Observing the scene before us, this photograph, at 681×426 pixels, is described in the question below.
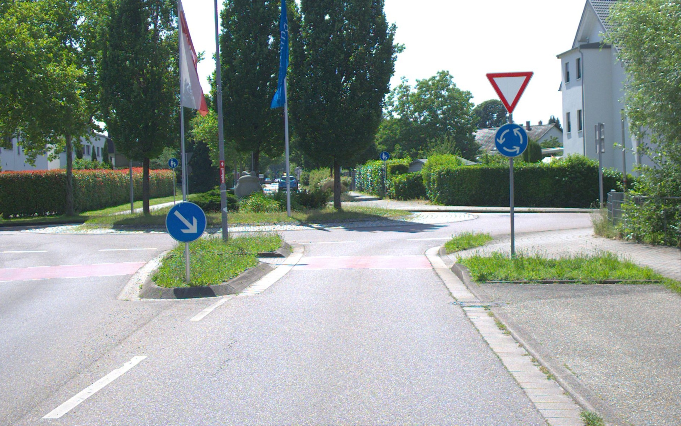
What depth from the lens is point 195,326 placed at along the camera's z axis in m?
13.3

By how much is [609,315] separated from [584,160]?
145 ft

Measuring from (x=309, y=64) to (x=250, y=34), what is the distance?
698cm

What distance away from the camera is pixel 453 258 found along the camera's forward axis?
25.6 meters

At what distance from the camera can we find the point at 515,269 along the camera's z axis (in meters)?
19.5

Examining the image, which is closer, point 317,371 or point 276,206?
point 317,371

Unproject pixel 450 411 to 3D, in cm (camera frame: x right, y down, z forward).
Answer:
(77, 138, 833)

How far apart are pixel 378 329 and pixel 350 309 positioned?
2.06 metres

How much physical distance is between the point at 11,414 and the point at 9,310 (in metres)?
8.24

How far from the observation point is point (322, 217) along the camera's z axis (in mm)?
40516

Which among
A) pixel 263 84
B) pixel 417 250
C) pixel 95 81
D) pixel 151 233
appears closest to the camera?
pixel 417 250

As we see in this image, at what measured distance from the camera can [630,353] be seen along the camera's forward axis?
431 inches

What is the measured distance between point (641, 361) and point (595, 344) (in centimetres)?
111

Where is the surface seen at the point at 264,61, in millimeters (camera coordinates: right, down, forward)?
(-2934, -5844, 48582)

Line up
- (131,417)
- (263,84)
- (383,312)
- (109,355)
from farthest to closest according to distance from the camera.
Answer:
1. (263,84)
2. (383,312)
3. (109,355)
4. (131,417)

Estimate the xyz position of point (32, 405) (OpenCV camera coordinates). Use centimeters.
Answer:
(-219, 139, 869)

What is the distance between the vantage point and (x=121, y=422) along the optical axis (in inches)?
313

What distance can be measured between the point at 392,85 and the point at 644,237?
55.6 feet

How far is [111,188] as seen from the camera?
7573 centimetres

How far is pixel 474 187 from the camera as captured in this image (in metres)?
61.4

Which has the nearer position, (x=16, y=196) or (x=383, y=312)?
(x=383, y=312)

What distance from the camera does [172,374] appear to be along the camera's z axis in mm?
9967
